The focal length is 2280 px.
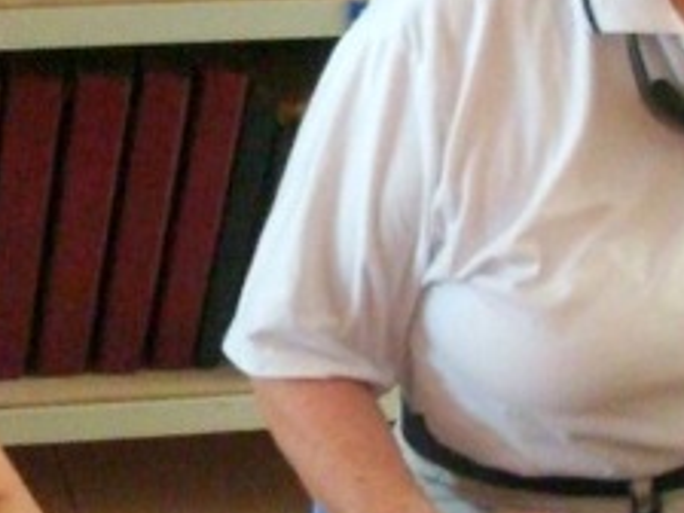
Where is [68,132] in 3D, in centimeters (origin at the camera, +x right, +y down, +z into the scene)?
(-27, -12, 220)

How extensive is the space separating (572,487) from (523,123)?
251mm

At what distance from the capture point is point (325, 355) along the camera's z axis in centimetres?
151

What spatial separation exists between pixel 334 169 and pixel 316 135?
27 mm

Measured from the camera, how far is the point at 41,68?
2222 mm

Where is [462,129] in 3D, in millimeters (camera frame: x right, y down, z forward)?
(76, -81, 1462)

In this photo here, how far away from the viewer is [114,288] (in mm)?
2303

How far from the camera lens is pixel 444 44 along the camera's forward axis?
57.8 inches

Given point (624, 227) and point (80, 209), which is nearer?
point (624, 227)

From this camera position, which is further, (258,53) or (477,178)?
(258,53)

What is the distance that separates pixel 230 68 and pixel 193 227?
6.5 inches

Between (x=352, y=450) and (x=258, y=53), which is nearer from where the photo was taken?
(x=352, y=450)

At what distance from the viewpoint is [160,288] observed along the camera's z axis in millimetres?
2326

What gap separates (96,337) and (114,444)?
359 mm

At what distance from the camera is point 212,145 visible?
2.24 m

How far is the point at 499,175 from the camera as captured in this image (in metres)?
1.47

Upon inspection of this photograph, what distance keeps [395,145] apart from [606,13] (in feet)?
0.51

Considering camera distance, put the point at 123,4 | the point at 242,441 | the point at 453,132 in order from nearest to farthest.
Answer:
the point at 453,132
the point at 123,4
the point at 242,441

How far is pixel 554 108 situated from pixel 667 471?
26 centimetres

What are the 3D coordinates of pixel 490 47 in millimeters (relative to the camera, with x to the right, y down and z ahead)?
(94, -134, 1470)

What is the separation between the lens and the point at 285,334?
1509 mm

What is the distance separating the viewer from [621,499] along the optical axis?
1.54m

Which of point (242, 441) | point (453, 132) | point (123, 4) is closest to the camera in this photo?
point (453, 132)
